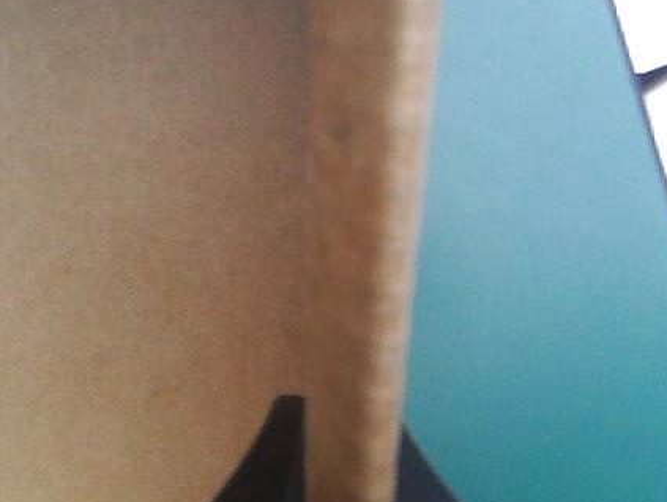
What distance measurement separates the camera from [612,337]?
0.795 ft

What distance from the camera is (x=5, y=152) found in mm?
159

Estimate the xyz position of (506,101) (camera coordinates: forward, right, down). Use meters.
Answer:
(0.230, 0.051, -0.044)

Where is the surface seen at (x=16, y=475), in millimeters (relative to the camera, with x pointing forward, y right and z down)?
(176, -71, 51)

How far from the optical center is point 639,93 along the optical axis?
23.5cm

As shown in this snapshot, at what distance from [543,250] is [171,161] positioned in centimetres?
12.6

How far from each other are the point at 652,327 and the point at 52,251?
178 millimetres

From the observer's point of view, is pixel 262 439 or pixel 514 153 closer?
pixel 262 439

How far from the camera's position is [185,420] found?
172 millimetres

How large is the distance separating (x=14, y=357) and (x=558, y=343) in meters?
0.16

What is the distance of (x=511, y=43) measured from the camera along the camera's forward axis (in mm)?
228

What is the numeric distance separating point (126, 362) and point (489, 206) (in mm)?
118

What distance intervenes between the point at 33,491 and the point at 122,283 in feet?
0.18

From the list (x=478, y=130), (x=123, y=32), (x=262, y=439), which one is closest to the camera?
(x=262, y=439)

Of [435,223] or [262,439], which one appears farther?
[435,223]

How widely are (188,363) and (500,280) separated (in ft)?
0.35

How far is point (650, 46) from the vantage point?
234 mm

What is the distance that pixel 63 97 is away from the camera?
0.16 m

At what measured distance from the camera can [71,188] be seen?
16.1 centimetres

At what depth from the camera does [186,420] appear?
6.79 inches

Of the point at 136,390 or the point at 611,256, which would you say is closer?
the point at 136,390

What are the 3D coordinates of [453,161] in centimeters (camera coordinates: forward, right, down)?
(23.2, 3.6, -2.6)

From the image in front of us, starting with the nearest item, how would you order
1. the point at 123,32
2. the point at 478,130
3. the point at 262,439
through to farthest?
the point at 262,439 < the point at 123,32 < the point at 478,130
